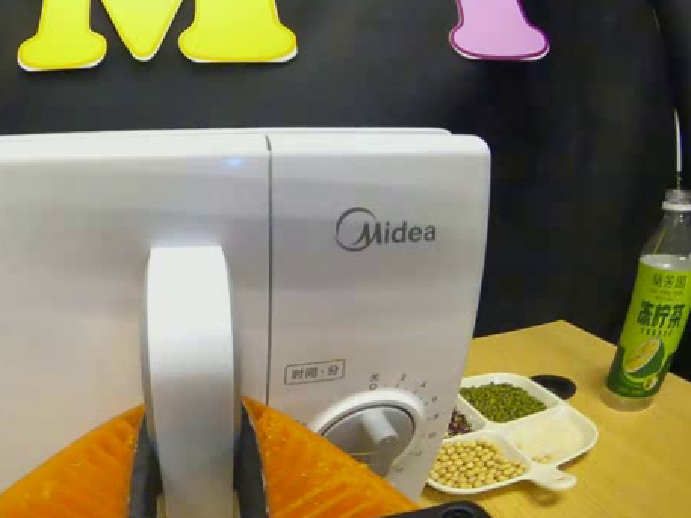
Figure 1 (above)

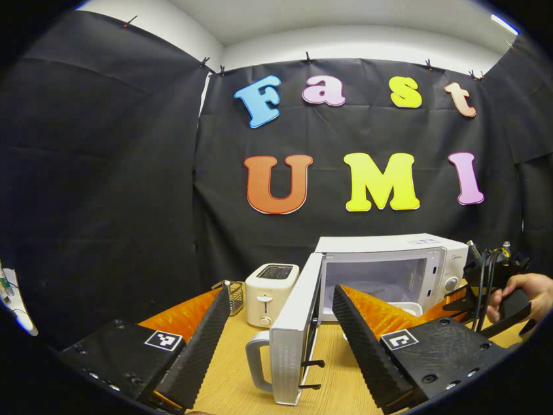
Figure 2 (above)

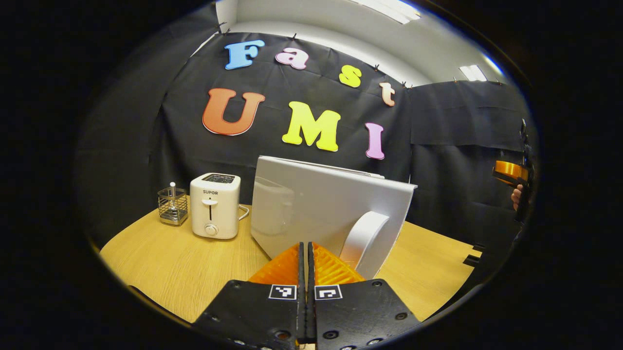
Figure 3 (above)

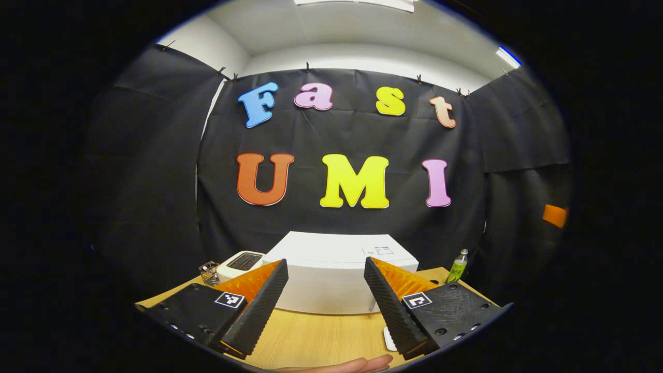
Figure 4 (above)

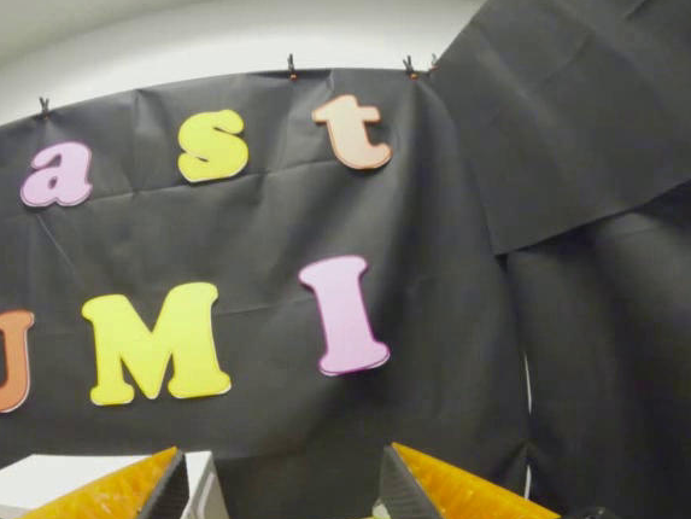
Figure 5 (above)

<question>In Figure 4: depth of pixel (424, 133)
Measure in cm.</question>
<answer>75.3 centimetres.</answer>
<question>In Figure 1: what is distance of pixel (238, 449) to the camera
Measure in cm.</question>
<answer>11.0 centimetres.</answer>
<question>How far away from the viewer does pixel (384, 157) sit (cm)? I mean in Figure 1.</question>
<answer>12.3 centimetres.</answer>
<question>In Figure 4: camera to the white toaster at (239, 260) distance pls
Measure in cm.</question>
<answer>43.4 centimetres.</answer>
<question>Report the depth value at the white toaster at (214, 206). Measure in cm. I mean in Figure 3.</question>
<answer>30.0 centimetres.</answer>
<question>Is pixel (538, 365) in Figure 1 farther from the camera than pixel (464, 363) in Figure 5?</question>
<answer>No.</answer>
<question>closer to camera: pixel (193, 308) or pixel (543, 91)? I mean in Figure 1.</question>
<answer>Pixel (193, 308).</answer>
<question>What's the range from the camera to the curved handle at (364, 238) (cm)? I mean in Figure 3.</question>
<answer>11.5 centimetres.</answer>
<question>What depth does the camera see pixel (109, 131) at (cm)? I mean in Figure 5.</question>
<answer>87.2 centimetres.</answer>
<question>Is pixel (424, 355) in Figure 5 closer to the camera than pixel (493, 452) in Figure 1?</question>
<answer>No.</answer>
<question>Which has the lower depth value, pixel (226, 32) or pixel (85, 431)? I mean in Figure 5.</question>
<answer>Pixel (85, 431).</answer>
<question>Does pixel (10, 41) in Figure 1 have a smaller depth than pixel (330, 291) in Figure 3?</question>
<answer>No.</answer>
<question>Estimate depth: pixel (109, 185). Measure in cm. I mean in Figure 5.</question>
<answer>83.9 centimetres.</answer>
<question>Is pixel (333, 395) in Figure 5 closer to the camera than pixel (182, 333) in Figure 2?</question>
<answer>No.</answer>
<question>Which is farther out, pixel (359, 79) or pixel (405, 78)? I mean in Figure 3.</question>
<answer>Pixel (405, 78).</answer>
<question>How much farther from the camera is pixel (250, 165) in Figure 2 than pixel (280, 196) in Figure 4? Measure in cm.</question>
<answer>15.3 centimetres.</answer>
